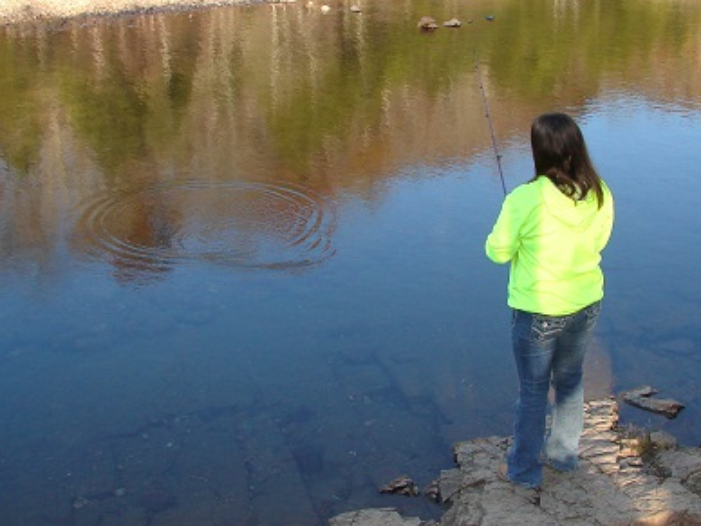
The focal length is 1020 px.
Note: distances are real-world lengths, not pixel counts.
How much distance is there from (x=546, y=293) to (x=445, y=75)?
9.00 metres

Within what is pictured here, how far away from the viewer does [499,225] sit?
157 inches

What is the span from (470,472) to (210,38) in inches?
447

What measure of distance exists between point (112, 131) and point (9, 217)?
240cm

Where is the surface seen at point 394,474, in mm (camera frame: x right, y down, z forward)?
(217, 1029, 5002)

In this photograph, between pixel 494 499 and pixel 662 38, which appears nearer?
pixel 494 499

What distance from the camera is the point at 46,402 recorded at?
5.74 m

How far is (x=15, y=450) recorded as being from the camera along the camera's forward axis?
17.4ft

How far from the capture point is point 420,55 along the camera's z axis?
45.4 ft

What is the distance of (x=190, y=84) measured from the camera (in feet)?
40.5

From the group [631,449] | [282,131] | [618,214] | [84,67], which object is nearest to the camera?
[631,449]

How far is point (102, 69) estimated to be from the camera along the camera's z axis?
43.1ft

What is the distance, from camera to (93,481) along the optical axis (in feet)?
16.5

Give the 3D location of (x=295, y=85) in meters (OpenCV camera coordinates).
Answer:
(-0.66, -2.13, 12.28)

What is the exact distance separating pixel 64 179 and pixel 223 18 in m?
7.89

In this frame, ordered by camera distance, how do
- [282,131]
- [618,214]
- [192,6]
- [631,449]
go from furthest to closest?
[192,6], [282,131], [618,214], [631,449]

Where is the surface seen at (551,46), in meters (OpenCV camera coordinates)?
(2.87, -3.09, 14.41)

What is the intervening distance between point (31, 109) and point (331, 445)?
7535mm

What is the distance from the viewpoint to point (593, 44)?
47.9 feet

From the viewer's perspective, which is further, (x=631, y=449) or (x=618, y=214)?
(x=618, y=214)

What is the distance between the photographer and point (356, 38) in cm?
1486

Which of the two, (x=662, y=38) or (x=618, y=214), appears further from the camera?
(x=662, y=38)

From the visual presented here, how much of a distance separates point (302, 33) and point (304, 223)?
306 inches
